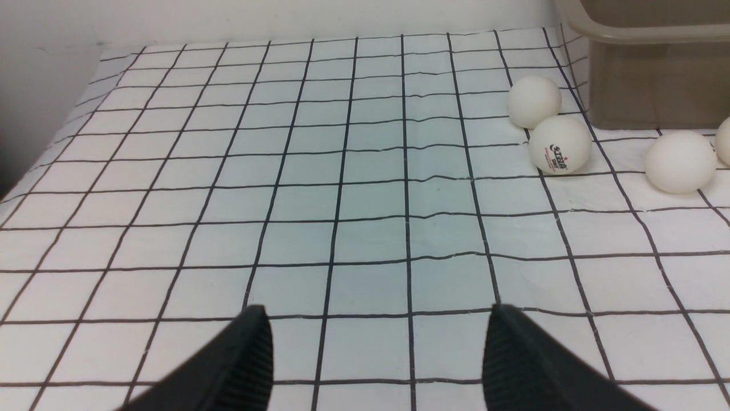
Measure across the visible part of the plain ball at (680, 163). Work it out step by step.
Physical size: about 3.7 cm
Endpoints: (677, 131), (683, 192)
Apparent size = sqrt((683 - 677)^2 + (192 - 131)^2) = 61 px
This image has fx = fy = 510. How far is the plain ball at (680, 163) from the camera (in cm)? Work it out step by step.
Distance = focal length * physical size / apparent size = 510 * 3.7 / 61 = 30.9 cm
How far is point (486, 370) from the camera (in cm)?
11.4
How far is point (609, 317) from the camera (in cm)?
26.0
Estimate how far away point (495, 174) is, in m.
0.35
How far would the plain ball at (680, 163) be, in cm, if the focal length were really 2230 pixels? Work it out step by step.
Distance = focal length * physical size / apparent size = 2230 * 3.7 / 61 = 135.3 cm
